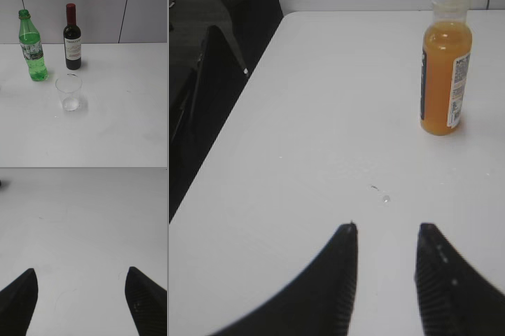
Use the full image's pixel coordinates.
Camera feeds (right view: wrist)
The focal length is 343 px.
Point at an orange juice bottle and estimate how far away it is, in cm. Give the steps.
Location: (445, 76)
Endpoints: (422, 66), (468, 68)
Apparent span = √((468 - 422)² + (68 - 66)²) = 46 px
Actual span ≈ 4.9 cm
Depth = focal length · actual span / apparent span = 343 · 4.9 / 46 = 36.5 cm
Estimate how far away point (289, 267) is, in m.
0.356
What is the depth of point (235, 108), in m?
0.515
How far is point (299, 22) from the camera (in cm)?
65.2
